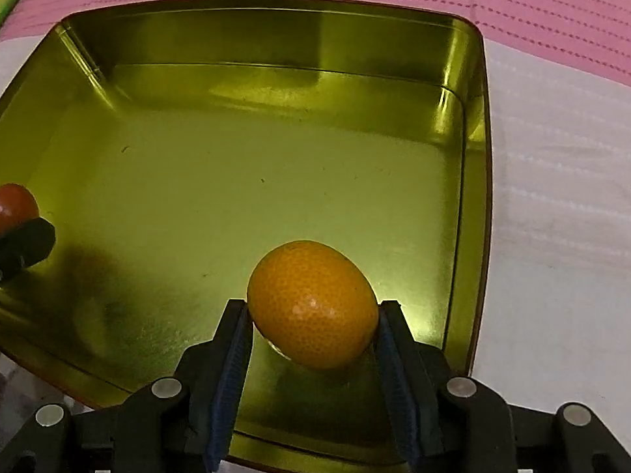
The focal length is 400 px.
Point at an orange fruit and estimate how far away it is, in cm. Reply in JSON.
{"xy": [312, 302], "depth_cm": 10.1}
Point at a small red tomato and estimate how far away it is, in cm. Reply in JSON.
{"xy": [8, 205], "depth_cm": 13.4}
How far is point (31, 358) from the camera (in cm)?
11.5
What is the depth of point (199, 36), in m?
0.197
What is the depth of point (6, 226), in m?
0.133
